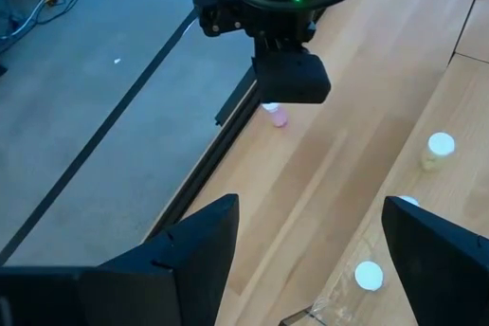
Input: To make the pink bottle near <278, 113>'s bounding box enclose the white bottle near <438, 151> as well, do you extend it on the right or left side?
Output: right
Input: When passing the white bottle near <438, 151> over to the pink bottle near <278, 113>, does the object travel leftward in the photo?
Output: yes
